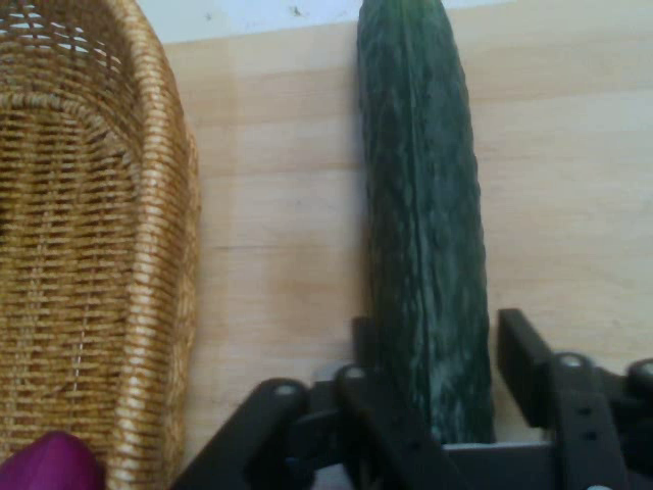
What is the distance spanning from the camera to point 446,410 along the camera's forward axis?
16.7cm

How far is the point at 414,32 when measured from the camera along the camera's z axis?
0.690 feet

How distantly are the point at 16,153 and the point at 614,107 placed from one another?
0.840 feet

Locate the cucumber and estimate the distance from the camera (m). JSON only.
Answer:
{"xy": [423, 203], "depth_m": 0.186}

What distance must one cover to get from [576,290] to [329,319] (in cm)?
8.8

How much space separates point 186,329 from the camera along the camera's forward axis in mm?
207

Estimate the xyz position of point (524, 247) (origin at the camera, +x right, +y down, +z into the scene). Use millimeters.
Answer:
(71, 1, 224)

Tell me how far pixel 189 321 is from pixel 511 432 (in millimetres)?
114

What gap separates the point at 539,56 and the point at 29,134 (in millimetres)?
227

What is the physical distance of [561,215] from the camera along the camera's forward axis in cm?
22.4

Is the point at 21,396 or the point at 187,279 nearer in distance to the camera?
the point at 187,279

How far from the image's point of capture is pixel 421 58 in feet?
0.673

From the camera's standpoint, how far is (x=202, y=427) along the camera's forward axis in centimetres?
23.1

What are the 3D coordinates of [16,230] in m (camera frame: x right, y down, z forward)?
(-0.136, -0.006, 0.273)

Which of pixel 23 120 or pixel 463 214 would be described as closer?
pixel 463 214

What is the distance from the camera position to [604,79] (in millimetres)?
236

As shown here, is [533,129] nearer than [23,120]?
Yes

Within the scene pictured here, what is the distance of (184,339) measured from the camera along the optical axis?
205 mm
